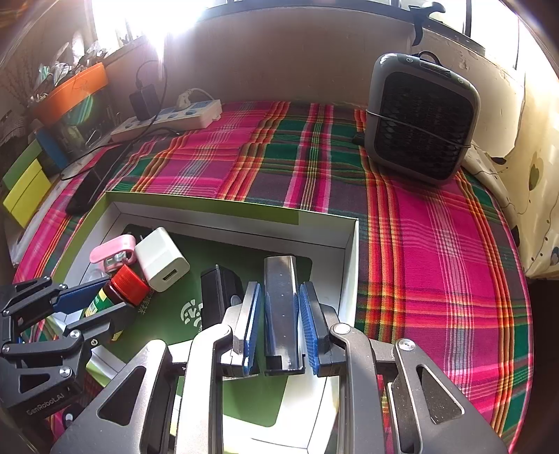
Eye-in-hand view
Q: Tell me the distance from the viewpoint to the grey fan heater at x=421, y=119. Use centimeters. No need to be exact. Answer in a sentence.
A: That's 15cm.
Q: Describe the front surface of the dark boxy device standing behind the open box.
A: A ridged grille
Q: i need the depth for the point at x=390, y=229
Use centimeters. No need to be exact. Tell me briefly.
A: 16cm, roughly.
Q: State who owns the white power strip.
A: Can't tell from the photo
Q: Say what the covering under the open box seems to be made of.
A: It seems to be made of woven fabric.
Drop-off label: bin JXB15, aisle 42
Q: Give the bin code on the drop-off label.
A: JXB15
